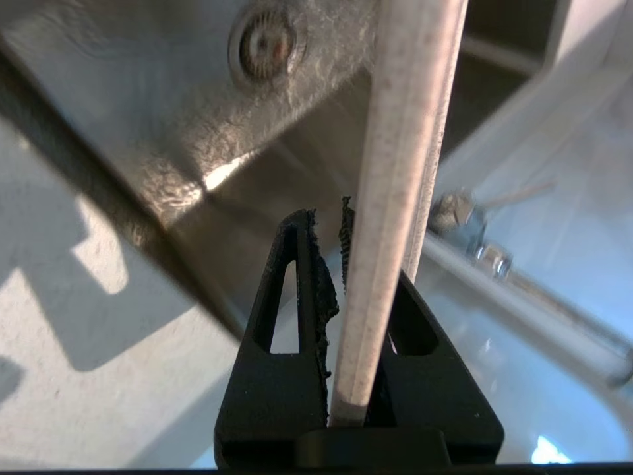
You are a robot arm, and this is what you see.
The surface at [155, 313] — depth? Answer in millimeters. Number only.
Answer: 296
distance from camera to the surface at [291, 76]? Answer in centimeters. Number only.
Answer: 54
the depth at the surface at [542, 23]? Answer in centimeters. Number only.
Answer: 52
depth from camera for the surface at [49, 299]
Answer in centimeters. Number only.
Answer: 23
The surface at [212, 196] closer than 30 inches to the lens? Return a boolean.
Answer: true
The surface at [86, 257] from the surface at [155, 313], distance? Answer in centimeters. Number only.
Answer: 8
